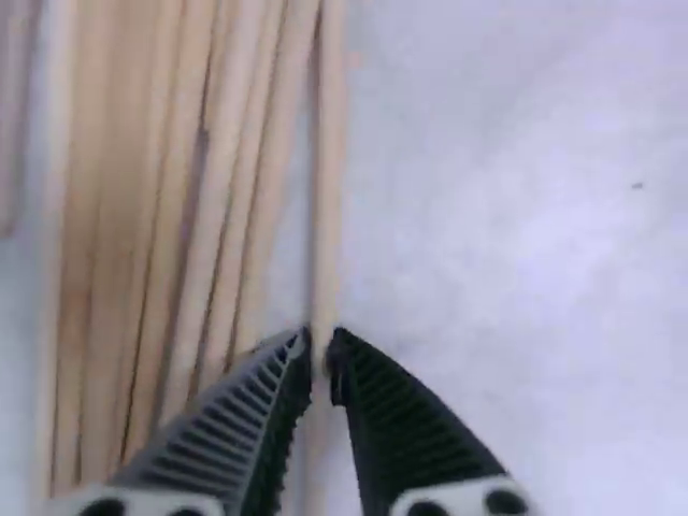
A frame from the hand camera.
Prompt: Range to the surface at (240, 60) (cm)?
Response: 9.9 cm

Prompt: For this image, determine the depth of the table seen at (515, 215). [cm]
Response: 11.2 cm

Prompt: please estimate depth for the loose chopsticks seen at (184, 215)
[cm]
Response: 11.0 cm

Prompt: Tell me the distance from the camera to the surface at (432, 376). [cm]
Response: 13.1 cm

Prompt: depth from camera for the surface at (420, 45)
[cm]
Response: 9.9 cm

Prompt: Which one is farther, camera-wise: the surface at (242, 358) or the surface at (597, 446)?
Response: the surface at (597, 446)

